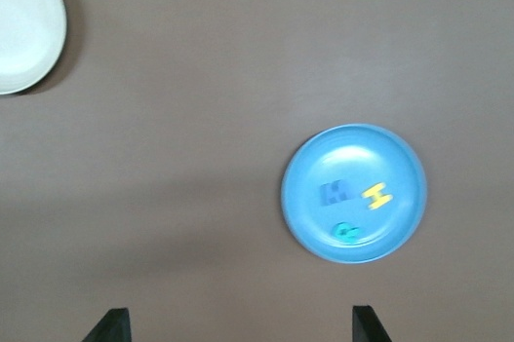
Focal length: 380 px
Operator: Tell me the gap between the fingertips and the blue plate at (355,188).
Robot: Approximately 40.5 cm.
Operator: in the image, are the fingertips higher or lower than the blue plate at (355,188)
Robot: Lower.
